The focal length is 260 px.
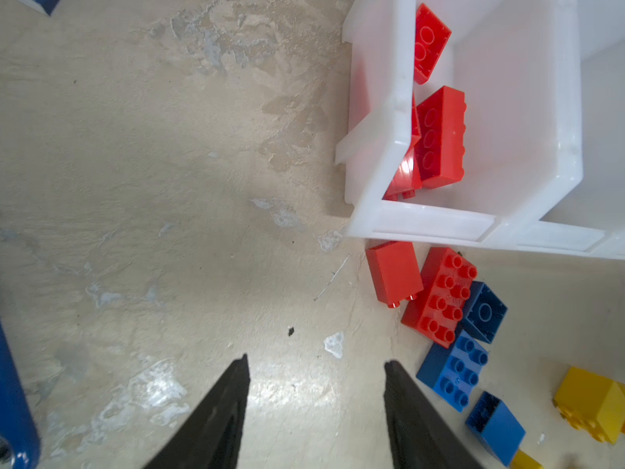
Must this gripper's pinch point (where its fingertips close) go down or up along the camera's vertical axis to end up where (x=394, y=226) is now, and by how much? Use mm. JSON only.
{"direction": "up", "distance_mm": 53}

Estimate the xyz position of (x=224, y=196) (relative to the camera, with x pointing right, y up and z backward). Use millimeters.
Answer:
(-58, 23, -174)

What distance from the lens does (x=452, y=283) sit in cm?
19.4

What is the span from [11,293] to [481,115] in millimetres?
320

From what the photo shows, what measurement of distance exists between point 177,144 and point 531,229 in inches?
9.77

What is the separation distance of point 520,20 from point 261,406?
30.1 centimetres

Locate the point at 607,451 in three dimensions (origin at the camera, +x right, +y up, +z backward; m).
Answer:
(0.298, -0.204, -0.264)

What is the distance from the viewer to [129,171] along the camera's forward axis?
16.0cm

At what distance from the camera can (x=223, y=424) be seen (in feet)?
0.24

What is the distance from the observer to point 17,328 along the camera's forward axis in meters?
0.14

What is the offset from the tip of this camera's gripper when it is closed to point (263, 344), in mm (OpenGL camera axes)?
(-34, -19, -81)

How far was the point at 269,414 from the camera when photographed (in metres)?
0.18

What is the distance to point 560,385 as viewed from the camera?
25.1 cm

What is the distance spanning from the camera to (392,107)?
0.12 m

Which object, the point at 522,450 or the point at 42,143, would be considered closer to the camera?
the point at 42,143

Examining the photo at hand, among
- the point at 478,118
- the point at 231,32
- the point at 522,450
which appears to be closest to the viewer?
the point at 231,32

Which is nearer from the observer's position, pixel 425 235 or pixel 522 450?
pixel 425 235

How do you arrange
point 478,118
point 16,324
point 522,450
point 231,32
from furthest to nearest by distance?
1. point 522,450
2. point 478,118
3. point 231,32
4. point 16,324

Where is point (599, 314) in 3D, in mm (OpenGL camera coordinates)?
(302, -79, -271)

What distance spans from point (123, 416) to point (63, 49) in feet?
0.66

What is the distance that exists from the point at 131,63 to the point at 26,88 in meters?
0.06

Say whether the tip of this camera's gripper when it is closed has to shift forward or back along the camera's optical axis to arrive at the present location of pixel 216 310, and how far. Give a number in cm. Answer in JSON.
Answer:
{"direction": "forward", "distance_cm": 7.5}

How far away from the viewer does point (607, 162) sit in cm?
22.0

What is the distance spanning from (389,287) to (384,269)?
13mm

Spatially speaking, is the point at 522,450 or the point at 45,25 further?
the point at 522,450

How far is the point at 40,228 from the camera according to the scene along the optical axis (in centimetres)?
14.7

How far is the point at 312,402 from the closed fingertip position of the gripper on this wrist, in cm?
10.7
